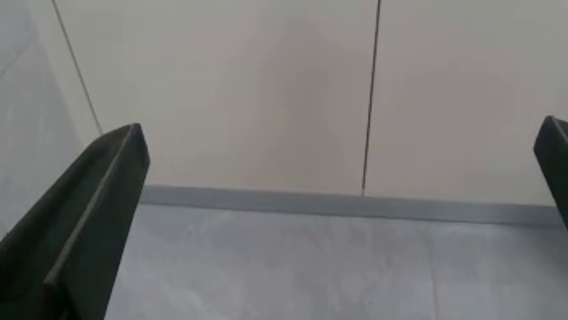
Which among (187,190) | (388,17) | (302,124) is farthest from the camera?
(187,190)

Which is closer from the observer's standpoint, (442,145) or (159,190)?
(442,145)

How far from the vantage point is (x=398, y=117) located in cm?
76.0

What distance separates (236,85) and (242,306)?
1.218ft

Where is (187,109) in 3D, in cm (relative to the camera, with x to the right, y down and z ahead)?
(-14.0, -7.4, 78.4)

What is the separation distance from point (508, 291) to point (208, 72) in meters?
0.606

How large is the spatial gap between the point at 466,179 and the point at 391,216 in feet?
0.621

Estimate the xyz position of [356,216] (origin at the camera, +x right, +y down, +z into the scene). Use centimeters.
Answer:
(13.7, 10.7, 99.1)

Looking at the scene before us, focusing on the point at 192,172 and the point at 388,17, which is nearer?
the point at 388,17

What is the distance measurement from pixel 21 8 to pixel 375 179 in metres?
0.554

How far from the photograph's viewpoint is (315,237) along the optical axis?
96.9 cm

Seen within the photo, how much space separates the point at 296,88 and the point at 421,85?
0.561 feet

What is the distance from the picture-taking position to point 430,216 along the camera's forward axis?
976 mm

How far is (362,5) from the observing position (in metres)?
0.642

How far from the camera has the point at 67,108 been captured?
796 mm

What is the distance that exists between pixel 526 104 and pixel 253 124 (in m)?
0.387

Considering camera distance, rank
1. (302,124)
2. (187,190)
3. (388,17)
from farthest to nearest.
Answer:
1. (187,190)
2. (302,124)
3. (388,17)

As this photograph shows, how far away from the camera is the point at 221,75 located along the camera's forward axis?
73.5 cm

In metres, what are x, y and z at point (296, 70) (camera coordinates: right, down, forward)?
(0.017, -0.120, 0.717)

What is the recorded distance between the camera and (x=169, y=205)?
40.42 inches

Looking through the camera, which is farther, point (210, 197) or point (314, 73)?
point (210, 197)

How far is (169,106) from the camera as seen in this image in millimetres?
782

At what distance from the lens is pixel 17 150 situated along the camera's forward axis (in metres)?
0.678
